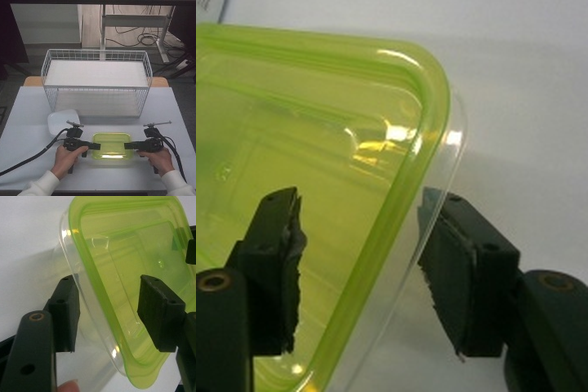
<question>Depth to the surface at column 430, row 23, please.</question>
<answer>16.7 cm</answer>
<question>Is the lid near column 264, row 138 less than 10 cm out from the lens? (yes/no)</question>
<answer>No</answer>
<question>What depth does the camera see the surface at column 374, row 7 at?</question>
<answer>18.3 cm</answer>
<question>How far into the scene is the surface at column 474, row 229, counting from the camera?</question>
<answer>8.2 cm</answer>
